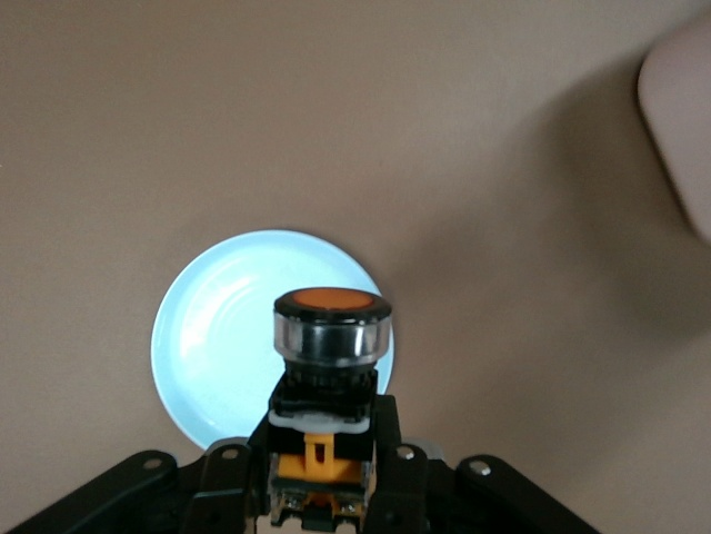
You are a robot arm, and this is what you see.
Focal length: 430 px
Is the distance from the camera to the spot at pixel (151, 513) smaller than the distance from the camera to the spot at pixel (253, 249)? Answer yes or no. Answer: yes
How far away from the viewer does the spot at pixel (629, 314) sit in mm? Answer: 382
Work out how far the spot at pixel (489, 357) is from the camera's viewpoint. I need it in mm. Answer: 369
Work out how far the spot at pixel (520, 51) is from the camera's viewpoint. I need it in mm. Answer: 365
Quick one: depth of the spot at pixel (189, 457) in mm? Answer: 345
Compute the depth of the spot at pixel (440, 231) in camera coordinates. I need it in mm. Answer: 361
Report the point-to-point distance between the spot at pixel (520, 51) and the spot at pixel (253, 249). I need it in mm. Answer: 279
